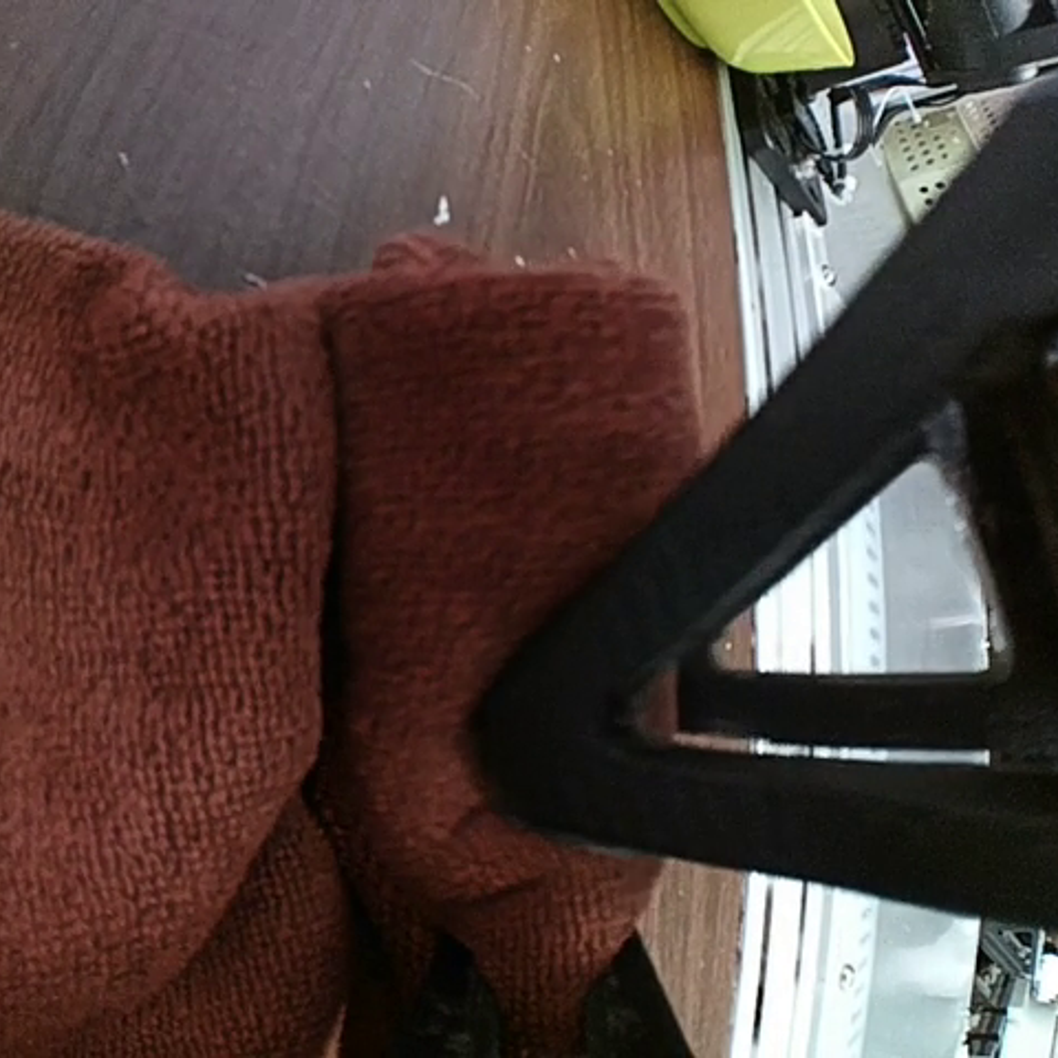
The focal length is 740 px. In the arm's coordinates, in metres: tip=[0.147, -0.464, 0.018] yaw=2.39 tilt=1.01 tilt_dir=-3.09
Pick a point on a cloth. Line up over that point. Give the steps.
Cloth: pixel (184, 567)
Going straight down, the gripper lands at: (463, 915)
Gap right in the image ≈ -0.054 m
Gap up in the image ≈ 0.043 m
Image right, in the arm's axes = (cos(yaw), sin(yaw)) = (cos(2.39), sin(2.39)) = (-0.731, 0.683)
Image up, in the arm's axes = (-sin(yaw), cos(yaw)) = (-0.683, -0.731)
Move = gap right × image right + gap up × image up = -0.054 × (-0.731, 0.683) + 0.043 × (-0.683, -0.731) = (0.010, -0.068) m
Target = tip + move = (0.147, -0.464) + (0.010, -0.068) = (0.157, -0.532) m
Length of the move = √(0.010² + (-0.068)²) = 0.069 m
Lined up before moving (within 0.02 m)? 0.069 ≥ 0.02, so no
